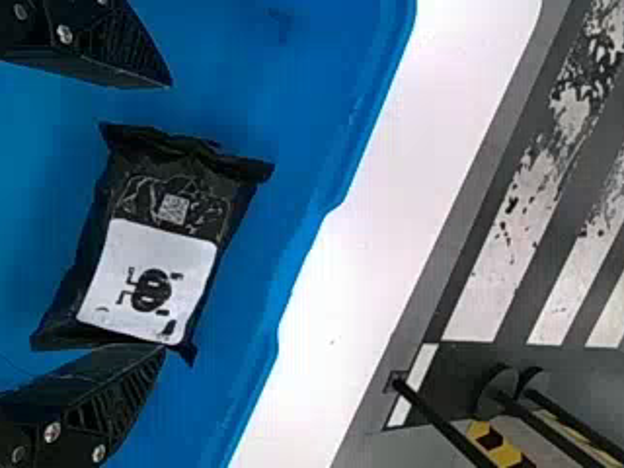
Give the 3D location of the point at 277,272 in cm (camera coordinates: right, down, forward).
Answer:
(-1.8, 2.1, 22.9)

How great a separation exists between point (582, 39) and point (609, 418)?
3217 mm

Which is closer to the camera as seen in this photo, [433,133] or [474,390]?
[433,133]

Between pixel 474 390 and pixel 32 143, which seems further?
pixel 474 390

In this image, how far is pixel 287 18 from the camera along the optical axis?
243 mm

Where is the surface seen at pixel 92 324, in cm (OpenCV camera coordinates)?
(-11.1, 4.6, 21.5)

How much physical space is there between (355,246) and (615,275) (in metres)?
2.81

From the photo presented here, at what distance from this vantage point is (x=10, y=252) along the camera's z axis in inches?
8.50

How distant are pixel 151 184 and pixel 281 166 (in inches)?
2.78

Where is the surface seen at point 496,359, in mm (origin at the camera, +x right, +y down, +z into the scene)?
(933, 637, 2112)

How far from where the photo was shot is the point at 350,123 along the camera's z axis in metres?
0.21

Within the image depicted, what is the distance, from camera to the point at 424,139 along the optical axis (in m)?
0.34

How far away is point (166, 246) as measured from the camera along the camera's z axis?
0.718 ft

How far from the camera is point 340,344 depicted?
37.4cm

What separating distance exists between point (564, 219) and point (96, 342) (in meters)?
2.19

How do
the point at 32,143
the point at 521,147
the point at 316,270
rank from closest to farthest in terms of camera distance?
the point at 32,143
the point at 316,270
the point at 521,147

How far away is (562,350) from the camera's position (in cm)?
247.4

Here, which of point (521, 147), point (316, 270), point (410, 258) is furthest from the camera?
point (521, 147)

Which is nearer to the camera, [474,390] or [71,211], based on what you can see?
[71,211]

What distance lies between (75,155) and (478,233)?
165.4 centimetres

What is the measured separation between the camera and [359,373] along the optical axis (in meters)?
0.40

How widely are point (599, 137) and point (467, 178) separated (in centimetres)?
85.2

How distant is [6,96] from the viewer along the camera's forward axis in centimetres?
19.2
